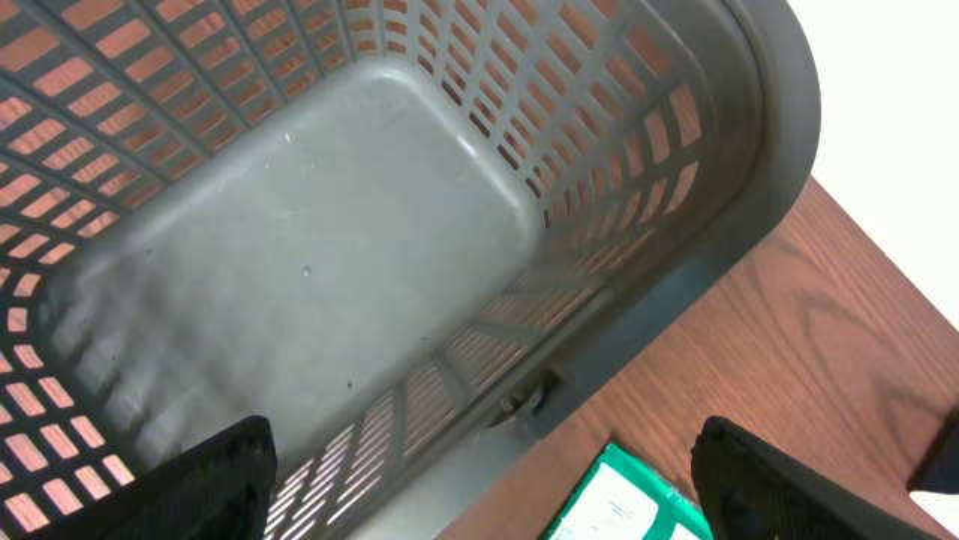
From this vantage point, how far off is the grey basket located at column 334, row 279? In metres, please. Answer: 0.41
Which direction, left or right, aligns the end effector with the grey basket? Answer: left
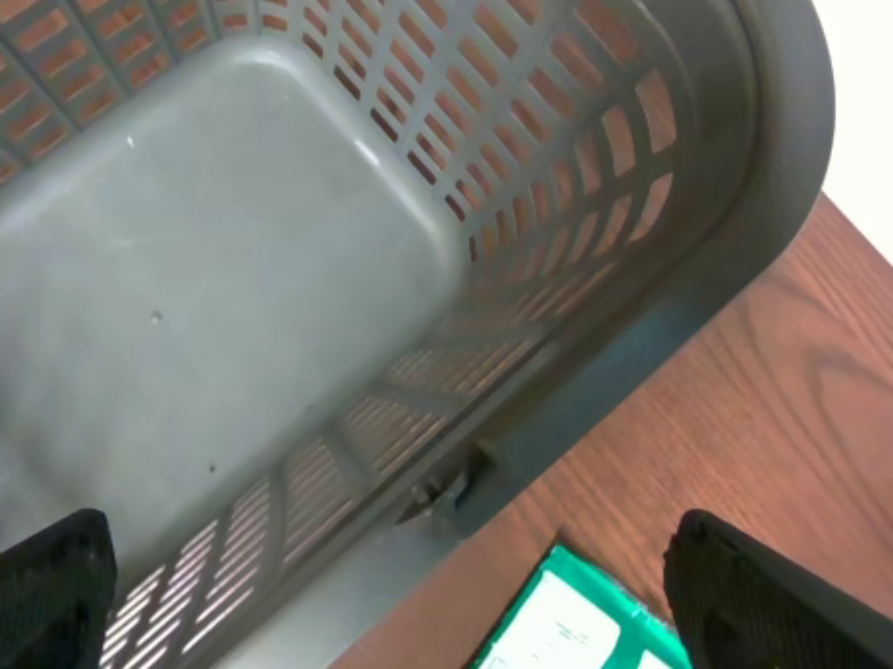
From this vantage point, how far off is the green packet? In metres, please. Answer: 0.41
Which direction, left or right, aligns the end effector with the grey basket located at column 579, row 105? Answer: right
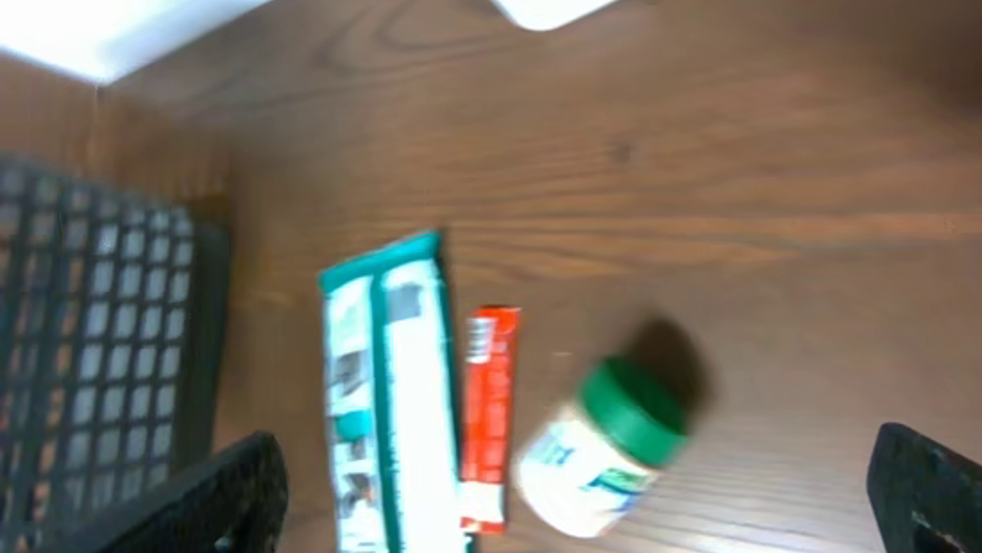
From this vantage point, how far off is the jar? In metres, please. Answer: 0.31
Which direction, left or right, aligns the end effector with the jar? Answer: right
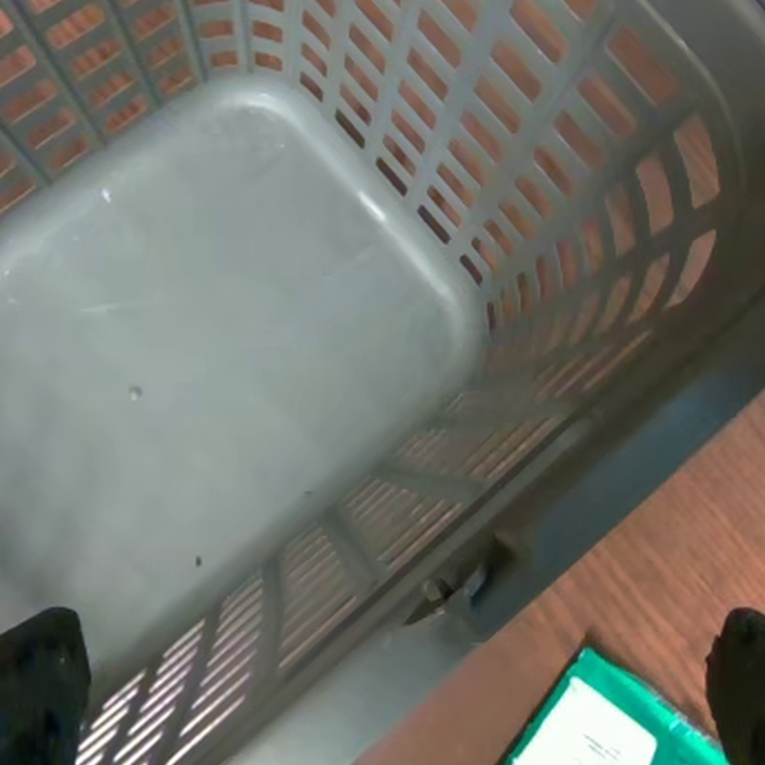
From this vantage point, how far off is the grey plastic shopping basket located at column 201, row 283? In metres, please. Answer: 0.42
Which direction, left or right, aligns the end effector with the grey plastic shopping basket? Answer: left
